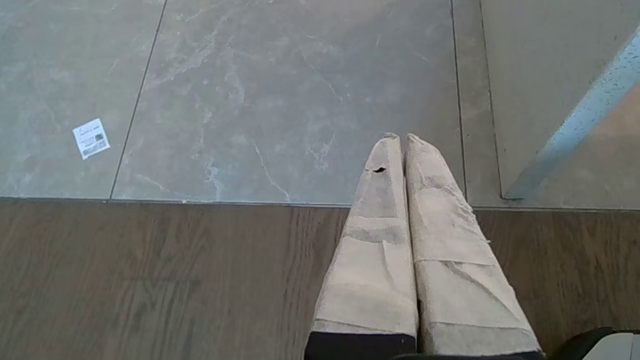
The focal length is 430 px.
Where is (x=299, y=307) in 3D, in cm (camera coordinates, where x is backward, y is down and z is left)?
(-67.9, 19.9, 3.1)

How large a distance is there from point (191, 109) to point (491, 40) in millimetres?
584

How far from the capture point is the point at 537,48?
0.554 metres

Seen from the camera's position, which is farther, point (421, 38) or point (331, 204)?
point (421, 38)

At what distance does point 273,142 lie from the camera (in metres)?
0.795

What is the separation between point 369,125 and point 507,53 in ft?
0.876

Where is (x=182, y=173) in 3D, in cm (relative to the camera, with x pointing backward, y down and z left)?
(-78.7, -1.2, 24.2)

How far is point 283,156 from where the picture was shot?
2.565 feet

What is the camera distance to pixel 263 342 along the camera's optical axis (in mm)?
667

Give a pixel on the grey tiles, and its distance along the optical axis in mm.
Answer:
[267, 60], 871 mm

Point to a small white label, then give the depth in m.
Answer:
(91, 138), 0.833 m

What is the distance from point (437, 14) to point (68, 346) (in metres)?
0.887

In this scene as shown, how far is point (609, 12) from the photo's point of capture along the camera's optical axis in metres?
0.374

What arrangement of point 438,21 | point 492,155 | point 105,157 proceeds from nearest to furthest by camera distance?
point 492,155 < point 105,157 < point 438,21

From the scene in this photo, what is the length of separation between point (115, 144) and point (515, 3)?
73.4 centimetres

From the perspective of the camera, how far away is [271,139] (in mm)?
798

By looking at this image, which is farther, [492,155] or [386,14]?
[386,14]

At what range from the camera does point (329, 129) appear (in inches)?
31.32

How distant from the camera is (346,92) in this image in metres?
0.824
